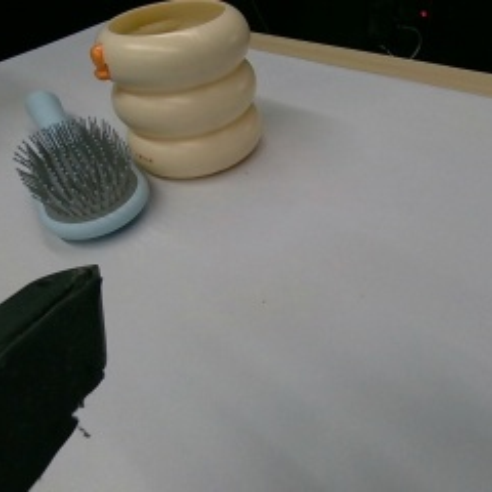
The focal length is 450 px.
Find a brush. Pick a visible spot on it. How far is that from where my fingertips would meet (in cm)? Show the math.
Where the fingertips would meet: pixel (311, 272), depth ≈ 11.2 cm
Brush: pixel (85, 181), depth ≈ 28.1 cm
Ahead = object depth - fingertip depth = 28.1 - 11.2 = 16.9 cm
Right of the fingertips ≈ -13.0 cm
Down from the fingertips ≈ -4.7 cm
Straight-line distance = √(ahead² + right² + down²) = √(16.9² + (-13.0)² + (-4.7)²) = 21.8 cm
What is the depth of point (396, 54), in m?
1.59
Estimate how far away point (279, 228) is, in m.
0.28
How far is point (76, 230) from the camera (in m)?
0.28
